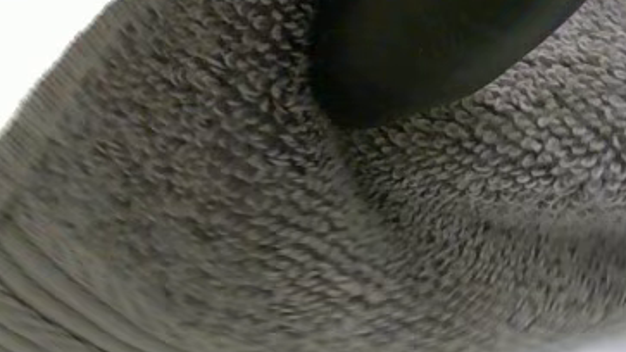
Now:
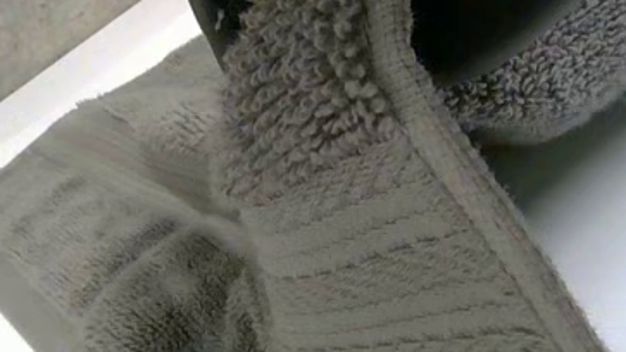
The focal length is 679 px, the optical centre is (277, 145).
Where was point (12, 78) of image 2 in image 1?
out of view
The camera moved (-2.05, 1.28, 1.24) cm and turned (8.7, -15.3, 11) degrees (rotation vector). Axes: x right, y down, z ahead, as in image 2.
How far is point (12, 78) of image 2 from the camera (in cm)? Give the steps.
Match in image 1: out of view, so can't triangulate
Estimated depth ≈ 64.7 cm
